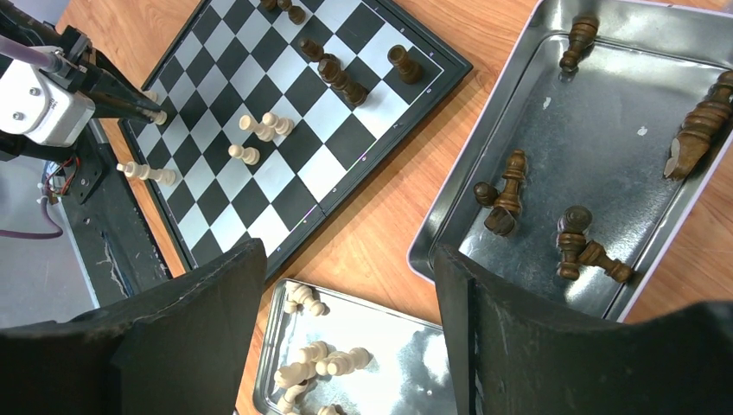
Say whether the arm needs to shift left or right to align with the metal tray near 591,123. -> right
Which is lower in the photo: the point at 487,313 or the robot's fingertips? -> The point at 487,313
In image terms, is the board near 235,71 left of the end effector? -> Yes
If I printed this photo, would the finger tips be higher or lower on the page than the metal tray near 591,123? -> Lower
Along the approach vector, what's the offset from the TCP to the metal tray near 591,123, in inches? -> 4.5
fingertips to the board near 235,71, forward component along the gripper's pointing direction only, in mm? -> 266
